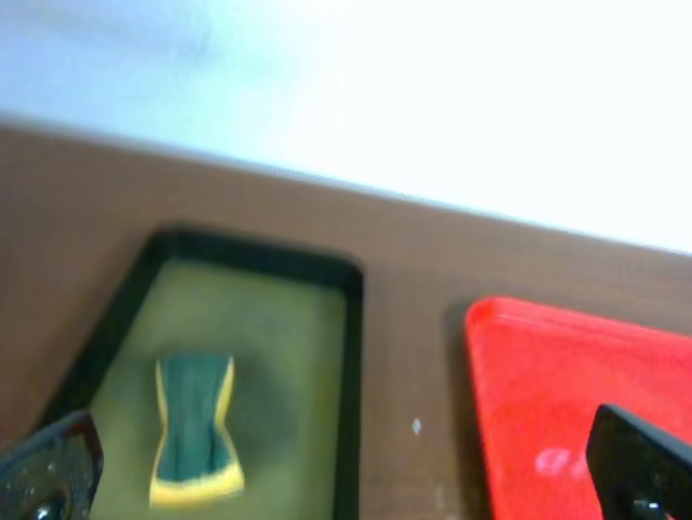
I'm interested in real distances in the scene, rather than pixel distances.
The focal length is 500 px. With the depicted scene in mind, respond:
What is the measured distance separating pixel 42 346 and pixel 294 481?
0.688ft

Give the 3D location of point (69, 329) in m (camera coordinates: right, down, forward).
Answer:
(-0.212, 0.053, 0.379)

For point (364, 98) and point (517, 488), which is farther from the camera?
point (364, 98)

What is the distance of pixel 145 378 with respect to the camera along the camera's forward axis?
356 millimetres

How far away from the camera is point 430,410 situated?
1.282ft

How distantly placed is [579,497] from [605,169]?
41.2cm

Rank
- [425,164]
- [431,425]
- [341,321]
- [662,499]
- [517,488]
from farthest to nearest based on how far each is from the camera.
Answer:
[425,164]
[341,321]
[431,425]
[517,488]
[662,499]

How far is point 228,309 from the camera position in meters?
0.424

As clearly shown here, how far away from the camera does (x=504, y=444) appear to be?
0.377 meters

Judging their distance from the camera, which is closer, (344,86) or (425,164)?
(344,86)

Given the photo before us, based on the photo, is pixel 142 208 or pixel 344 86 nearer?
pixel 142 208

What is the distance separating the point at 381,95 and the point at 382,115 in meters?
0.024

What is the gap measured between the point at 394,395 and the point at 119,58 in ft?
1.510

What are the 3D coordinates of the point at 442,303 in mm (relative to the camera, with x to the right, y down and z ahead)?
(96, 43, 495)

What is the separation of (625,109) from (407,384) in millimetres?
414

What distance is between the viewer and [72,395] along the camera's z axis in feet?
1.014

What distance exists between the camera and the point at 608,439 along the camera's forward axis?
89 millimetres

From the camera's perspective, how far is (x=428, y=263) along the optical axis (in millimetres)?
541

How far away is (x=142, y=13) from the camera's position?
0.512 meters

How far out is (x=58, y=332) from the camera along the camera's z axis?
1.229 feet

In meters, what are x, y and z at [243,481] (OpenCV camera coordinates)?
(-0.064, 0.138, 0.309)

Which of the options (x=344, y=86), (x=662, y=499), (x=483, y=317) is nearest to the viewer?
(x=662, y=499)

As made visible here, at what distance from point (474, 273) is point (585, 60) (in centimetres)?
25.7
